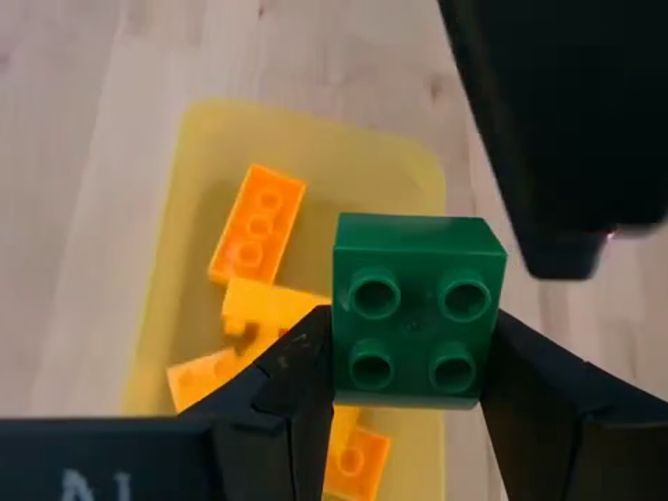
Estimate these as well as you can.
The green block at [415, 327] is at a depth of 8.6 centimeters.
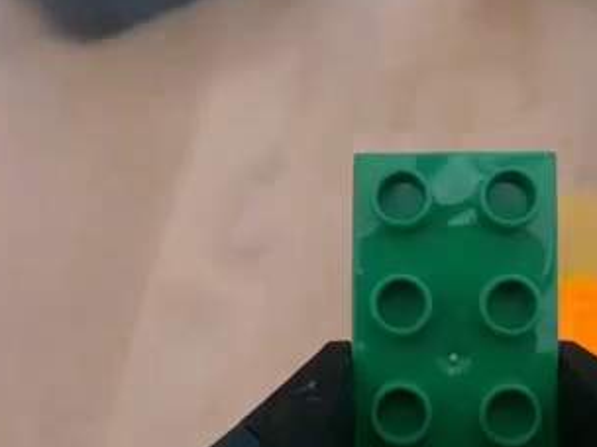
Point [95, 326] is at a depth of 25.9 centimeters.
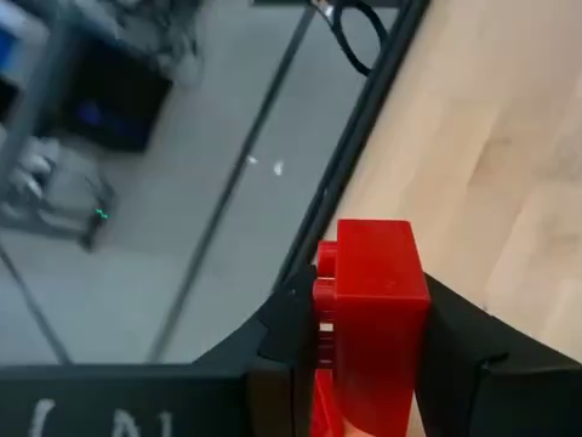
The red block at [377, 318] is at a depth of 7.8 centimeters.
